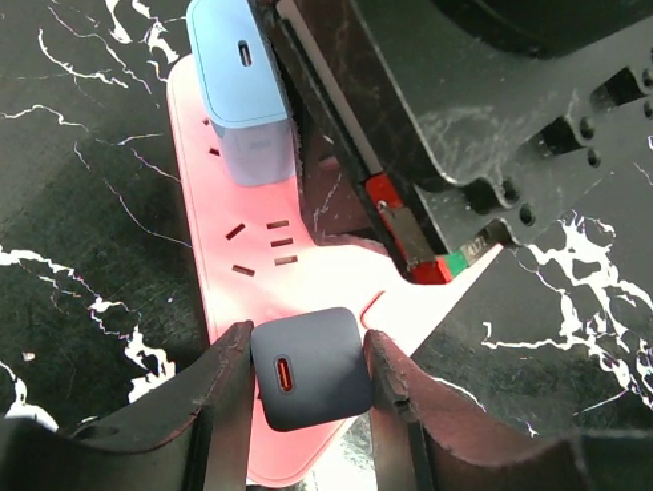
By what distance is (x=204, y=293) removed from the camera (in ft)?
0.547

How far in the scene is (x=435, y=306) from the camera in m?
0.171

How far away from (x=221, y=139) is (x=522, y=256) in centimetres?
15.4

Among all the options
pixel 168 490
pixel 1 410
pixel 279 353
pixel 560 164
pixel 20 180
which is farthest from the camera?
pixel 20 180

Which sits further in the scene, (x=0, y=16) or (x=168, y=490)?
(x=0, y=16)

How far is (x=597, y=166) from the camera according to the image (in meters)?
0.089

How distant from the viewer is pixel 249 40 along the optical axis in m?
0.143

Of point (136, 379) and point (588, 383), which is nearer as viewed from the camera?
point (136, 379)

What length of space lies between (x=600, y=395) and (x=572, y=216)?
85 mm

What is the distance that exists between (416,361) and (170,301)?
100mm

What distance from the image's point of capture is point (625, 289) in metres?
0.249

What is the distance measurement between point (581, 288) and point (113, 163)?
0.695 feet

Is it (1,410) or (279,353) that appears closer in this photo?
(279,353)

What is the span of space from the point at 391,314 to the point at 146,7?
16.7 centimetres

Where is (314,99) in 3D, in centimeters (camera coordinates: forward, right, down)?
(8.1, -0.2, -2.2)

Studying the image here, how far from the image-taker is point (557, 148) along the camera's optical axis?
82 millimetres

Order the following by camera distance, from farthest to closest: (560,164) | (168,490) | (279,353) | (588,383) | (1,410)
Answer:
1. (588,383)
2. (1,410)
3. (279,353)
4. (560,164)
5. (168,490)

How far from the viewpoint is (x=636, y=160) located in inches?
10.82

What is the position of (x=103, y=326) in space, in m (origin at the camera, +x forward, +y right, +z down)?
(0.182, -0.080, 0.029)

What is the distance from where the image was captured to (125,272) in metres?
0.189

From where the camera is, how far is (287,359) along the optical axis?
0.130 m

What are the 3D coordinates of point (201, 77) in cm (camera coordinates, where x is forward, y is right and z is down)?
(13.9, -3.3, -4.4)

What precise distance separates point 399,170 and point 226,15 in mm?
97
